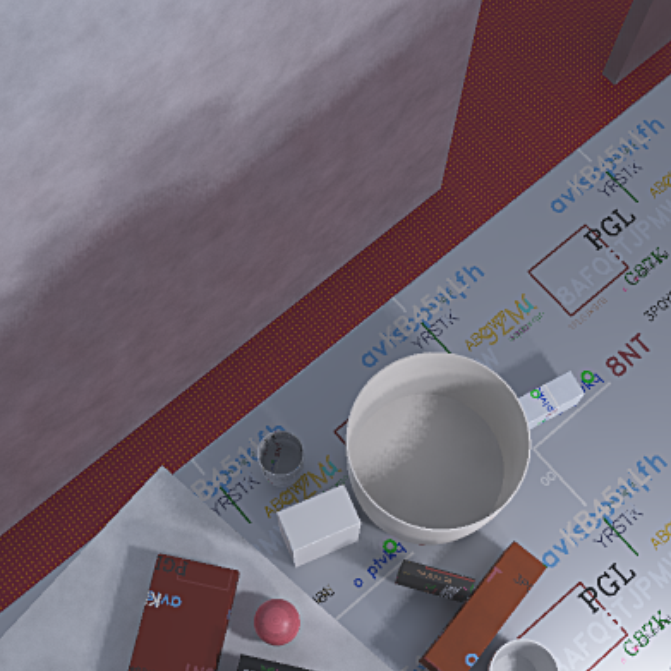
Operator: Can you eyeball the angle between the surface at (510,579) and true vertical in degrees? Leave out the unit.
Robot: 90
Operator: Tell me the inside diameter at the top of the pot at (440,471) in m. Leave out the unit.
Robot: 0.149
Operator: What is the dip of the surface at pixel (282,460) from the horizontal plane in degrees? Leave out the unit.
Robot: 0
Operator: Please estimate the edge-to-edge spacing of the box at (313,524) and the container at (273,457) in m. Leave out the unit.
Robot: 0.033
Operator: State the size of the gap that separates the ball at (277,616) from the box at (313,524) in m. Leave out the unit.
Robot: 0.032
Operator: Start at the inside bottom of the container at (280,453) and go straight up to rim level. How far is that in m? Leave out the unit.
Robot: 0.046
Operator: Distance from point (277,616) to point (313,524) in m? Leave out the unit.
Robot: 0.093
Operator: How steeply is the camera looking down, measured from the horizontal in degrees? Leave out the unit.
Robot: 71
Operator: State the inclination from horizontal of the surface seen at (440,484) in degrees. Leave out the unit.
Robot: 0
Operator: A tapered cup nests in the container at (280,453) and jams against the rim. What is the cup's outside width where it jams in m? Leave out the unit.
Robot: 0.039
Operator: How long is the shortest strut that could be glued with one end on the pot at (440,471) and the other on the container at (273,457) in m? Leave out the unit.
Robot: 0.037
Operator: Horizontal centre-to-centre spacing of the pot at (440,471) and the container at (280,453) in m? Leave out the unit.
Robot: 0.131
